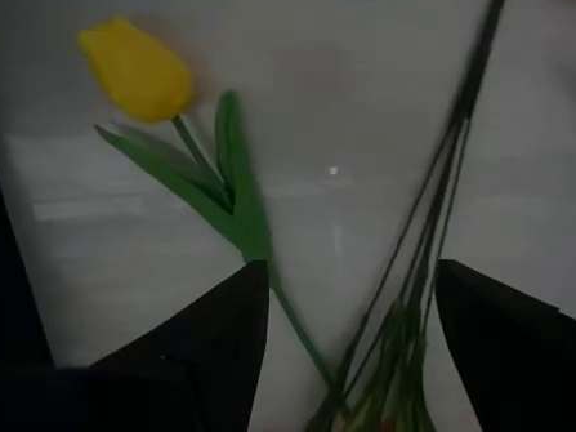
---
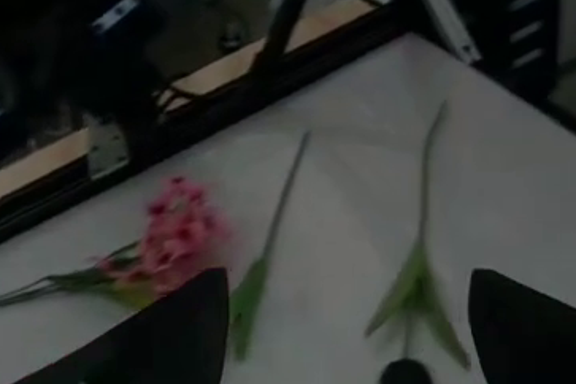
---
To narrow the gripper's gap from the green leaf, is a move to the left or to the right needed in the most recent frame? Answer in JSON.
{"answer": "right"}
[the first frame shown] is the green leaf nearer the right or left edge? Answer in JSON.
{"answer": "left"}
